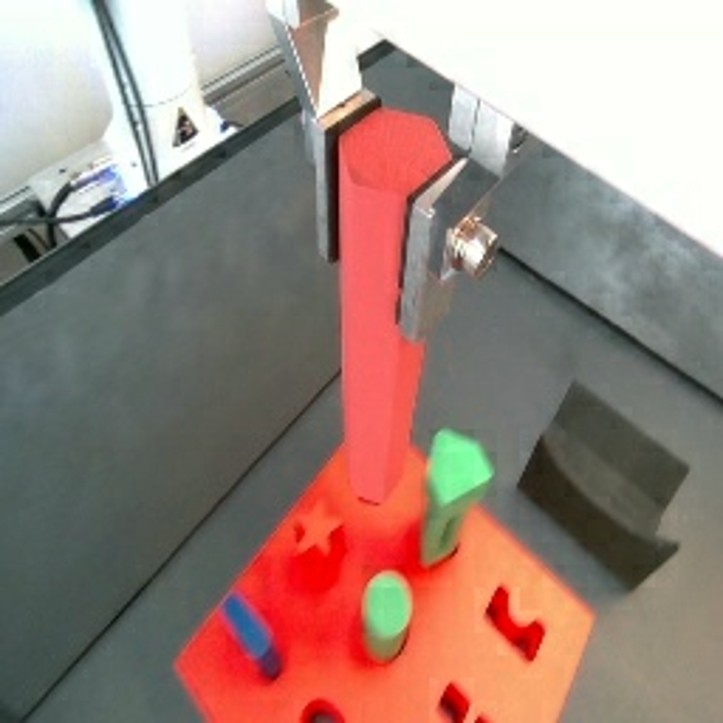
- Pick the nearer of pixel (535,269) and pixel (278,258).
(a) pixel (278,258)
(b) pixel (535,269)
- (a) pixel (278,258)
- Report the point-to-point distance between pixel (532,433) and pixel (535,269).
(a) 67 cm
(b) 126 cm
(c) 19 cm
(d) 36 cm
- (c) 19 cm
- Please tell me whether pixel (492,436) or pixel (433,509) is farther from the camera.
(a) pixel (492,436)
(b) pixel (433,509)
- (a) pixel (492,436)
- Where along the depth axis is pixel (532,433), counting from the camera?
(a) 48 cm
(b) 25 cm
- (a) 48 cm
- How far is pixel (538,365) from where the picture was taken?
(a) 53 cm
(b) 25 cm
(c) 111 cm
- (a) 53 cm
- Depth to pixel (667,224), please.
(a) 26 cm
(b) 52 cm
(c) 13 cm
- (b) 52 cm
